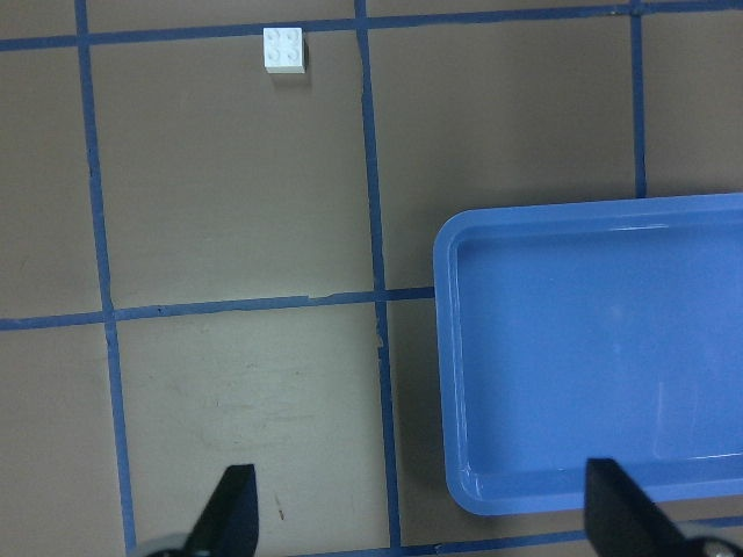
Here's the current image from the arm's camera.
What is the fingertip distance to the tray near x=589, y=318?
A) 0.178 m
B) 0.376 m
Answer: B
